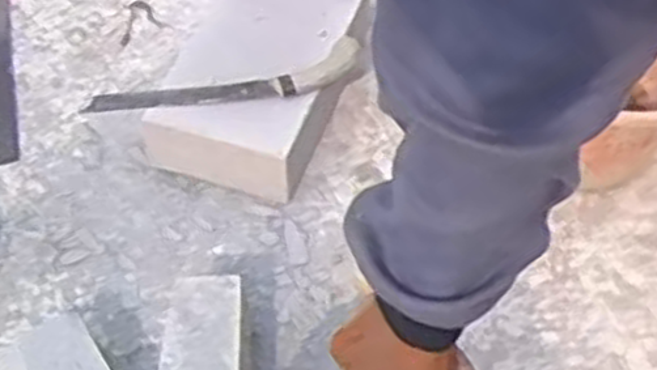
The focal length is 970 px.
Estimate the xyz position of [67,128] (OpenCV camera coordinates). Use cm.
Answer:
(-38.0, -8.2, 139.6)

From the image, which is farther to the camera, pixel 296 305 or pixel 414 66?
pixel 296 305

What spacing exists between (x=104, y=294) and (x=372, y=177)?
384 mm

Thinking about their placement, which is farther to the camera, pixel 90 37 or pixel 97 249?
pixel 90 37

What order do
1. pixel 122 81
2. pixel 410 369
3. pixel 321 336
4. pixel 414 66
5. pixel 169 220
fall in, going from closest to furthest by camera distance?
pixel 414 66 → pixel 410 369 → pixel 321 336 → pixel 169 220 → pixel 122 81

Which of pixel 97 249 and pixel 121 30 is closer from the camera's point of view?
pixel 97 249

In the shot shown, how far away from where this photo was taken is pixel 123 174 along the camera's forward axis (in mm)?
1341

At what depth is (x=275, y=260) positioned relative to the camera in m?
1.226

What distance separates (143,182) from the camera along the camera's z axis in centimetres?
132.8

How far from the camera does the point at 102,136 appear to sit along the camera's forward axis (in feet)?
4.515

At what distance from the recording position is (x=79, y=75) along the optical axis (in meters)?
1.471

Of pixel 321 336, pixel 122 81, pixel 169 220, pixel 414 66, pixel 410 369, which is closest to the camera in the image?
pixel 414 66

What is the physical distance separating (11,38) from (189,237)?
52.3 centimetres

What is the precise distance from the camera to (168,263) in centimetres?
125.1

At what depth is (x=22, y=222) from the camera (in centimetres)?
129.1

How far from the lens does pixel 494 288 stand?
1.556 feet

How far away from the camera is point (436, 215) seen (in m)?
0.443

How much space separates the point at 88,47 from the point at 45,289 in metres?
0.460

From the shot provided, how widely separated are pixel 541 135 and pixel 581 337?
0.795m

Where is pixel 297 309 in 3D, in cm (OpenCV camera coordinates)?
(-3.7, 15.0, 117.6)

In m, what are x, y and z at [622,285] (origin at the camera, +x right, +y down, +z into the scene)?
(0.350, 0.120, 1.181)

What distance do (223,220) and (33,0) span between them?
1.944 feet
